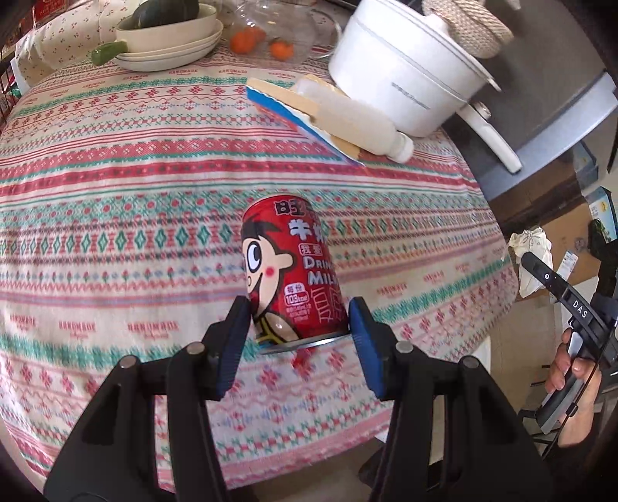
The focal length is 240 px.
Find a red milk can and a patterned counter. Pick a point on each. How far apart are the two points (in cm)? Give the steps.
Red milk can: pixel (292, 270), depth ≈ 10.2 cm
Patterned counter: pixel (116, 201), depth ≈ 15.1 cm
Offset across the image ≈ 15.5 cm
Depth offset = 15.1 − 10.2 = 4.9 cm
Total distance = √(offset across the image² + depth offset²) = √(15.5² + 4.9²) = 16.3 cm
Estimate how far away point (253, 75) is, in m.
0.257
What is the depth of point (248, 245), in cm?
11.4
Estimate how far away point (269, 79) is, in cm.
26.5
